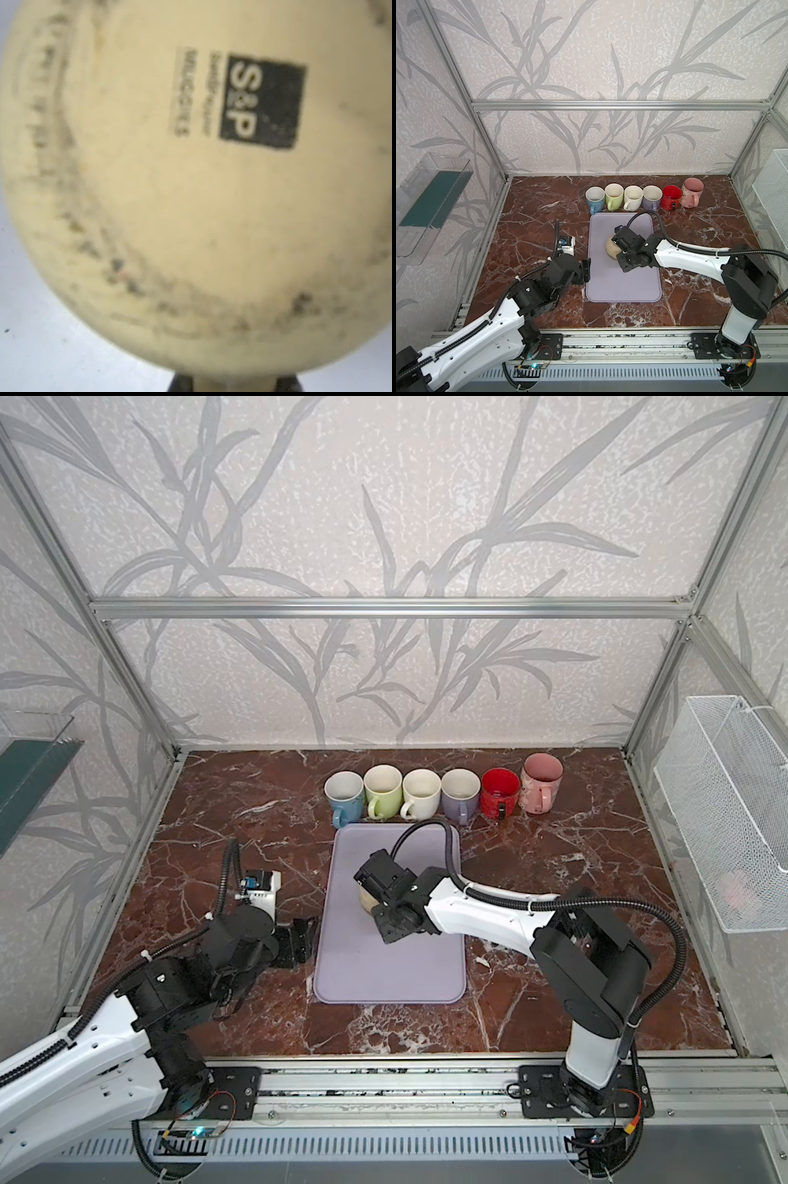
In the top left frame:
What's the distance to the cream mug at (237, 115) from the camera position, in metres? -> From the lens, the cream mug at (237, 115) is about 0.049 metres away.
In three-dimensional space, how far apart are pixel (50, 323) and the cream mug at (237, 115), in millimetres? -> The actual distance between pixel (50, 323) and the cream mug at (237, 115) is close to 129 millimetres.
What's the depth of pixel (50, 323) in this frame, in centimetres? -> Pixel (50, 323) appears at a camera distance of 14.6 centimetres.
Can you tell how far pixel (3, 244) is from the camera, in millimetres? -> The estimated depth of pixel (3, 244) from the camera is 145 millimetres.
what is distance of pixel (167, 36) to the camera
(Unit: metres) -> Pixel (167, 36) appears at a camera distance of 0.049 metres.
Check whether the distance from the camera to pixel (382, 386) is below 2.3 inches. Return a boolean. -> False
